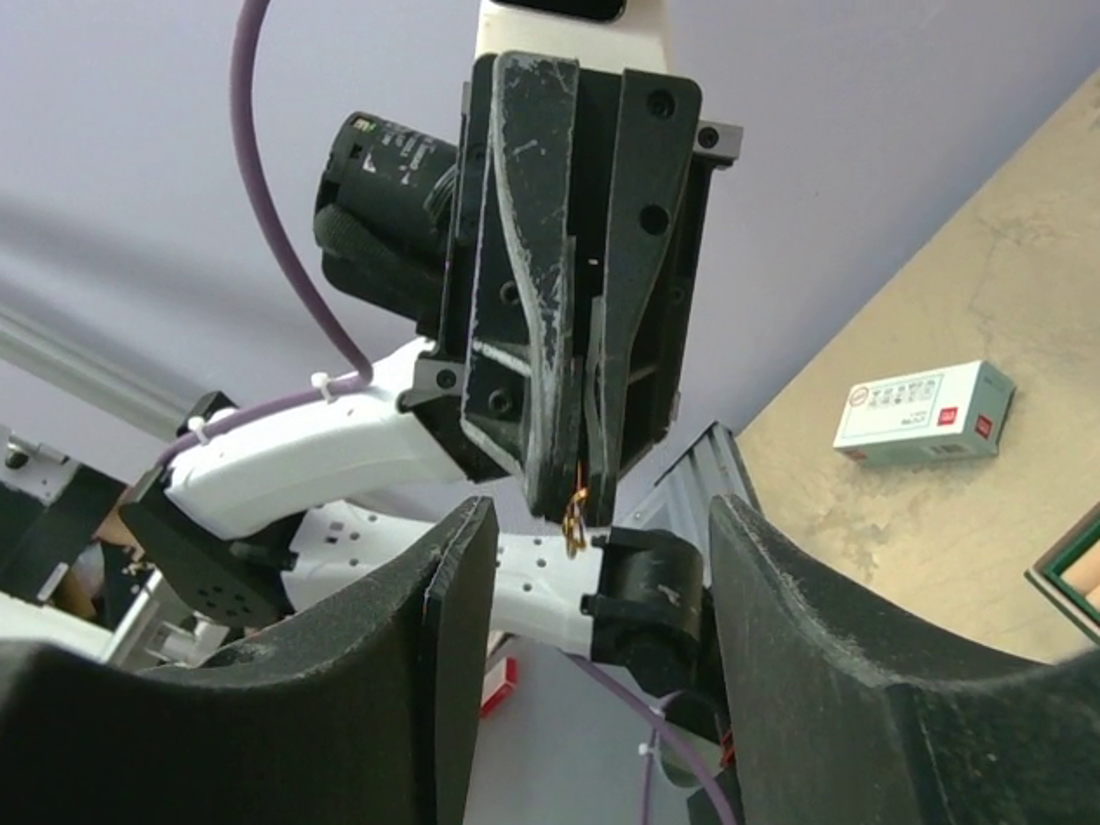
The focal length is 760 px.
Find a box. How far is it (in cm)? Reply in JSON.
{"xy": [925, 416], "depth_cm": 48.9}
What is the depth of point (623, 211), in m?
0.184
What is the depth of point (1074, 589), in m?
0.327
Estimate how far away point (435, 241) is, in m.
0.276
